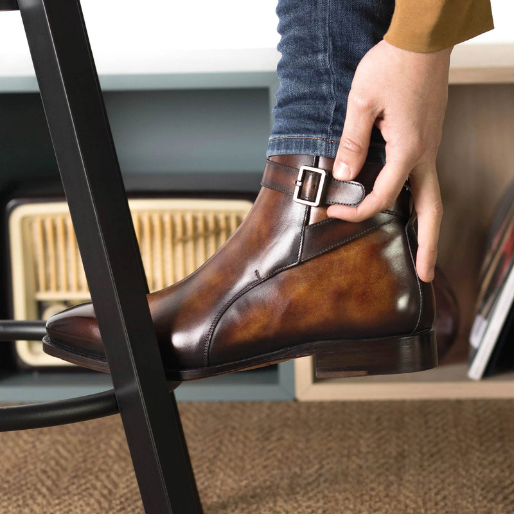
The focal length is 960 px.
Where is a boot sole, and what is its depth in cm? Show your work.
Pixel: (322, 354)
Endpoints: (49, 354), (435, 354)
Apparent span = 435 - 49 = 386 px
Real span ≈ 28.7 cm
Distance = focal length · real span / apparent span = 960 · 28.7 / 386 = 71.4 cm
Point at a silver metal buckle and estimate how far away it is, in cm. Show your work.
Pixel: (301, 184)
Endpoints: (304, 204), (315, 168)
Apparent span = √((315 - 304)² + (204 - 168)²) = 38 px
Real span ≈ 2.8 cm
Distance = focal length · real span / apparent span = 960 · 2.8 / 38 = 70.7 cm
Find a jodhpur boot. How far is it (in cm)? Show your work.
Pixel: (288, 290)
Endpoints: (47, 345), (413, 258)
Apparent span = √((413 - 47)² + (345 - 258)²) = 376 px
Real span ≈ 28.2 cm
Distance = focal length · real span / apparent span = 960 · 28.2 / 376 = 72.0 cm
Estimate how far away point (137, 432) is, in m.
0.683
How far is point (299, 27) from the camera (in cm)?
68.7
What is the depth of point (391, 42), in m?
0.634
